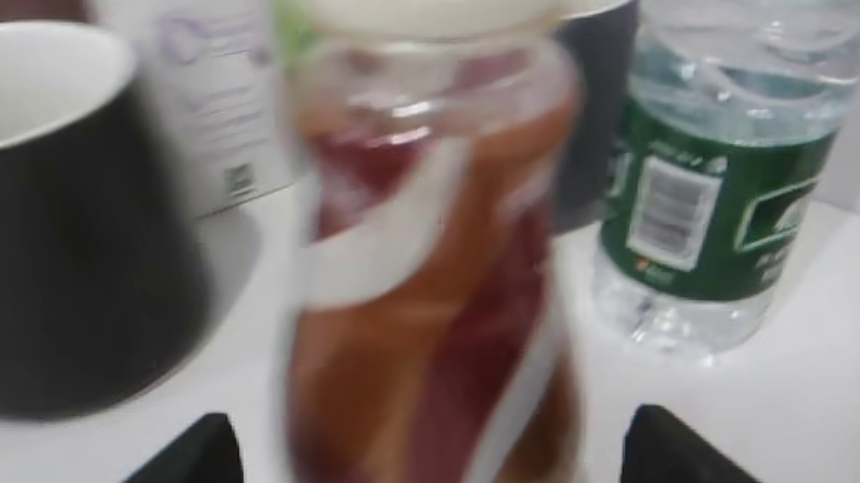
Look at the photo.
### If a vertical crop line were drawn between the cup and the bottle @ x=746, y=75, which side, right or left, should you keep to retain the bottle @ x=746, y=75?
right

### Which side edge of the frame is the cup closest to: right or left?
left

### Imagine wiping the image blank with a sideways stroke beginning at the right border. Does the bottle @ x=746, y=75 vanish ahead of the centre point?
yes

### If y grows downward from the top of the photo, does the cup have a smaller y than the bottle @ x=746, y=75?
no

